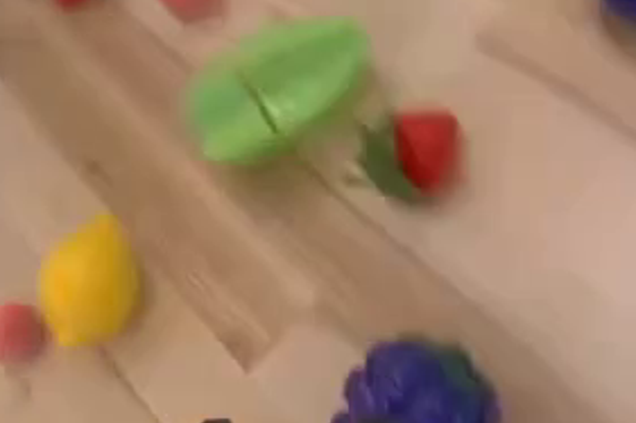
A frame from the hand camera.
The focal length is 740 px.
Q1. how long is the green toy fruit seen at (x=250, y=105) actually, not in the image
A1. about 74 mm

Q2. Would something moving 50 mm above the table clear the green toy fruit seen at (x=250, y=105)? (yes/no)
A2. yes

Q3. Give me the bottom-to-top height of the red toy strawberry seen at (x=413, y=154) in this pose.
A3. about 32 mm

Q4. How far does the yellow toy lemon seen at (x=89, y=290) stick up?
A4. about 38 mm

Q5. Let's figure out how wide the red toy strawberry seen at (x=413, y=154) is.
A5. about 33 mm

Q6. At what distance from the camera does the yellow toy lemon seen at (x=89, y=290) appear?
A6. about 307 mm

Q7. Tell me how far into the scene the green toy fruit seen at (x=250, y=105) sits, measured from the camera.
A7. about 288 mm

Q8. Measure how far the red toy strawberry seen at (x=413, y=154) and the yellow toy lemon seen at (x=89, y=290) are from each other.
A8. about 139 mm

